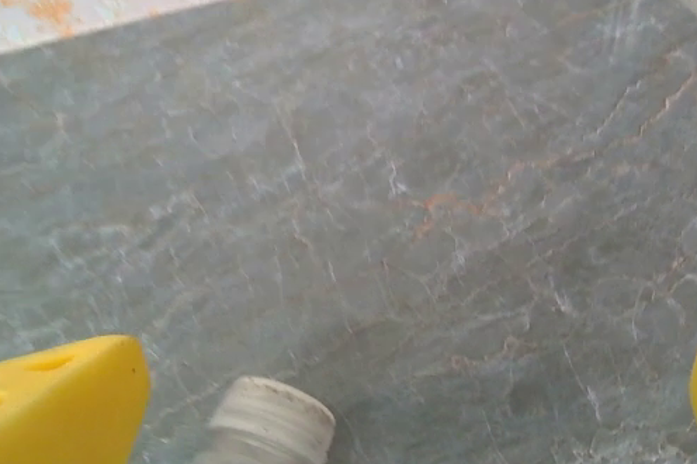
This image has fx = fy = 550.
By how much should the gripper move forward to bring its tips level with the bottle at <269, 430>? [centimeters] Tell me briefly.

4.7 cm along the approach axis.

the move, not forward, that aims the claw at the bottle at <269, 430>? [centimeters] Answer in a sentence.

Move the gripper 4.7 cm left and 7.9 cm down.

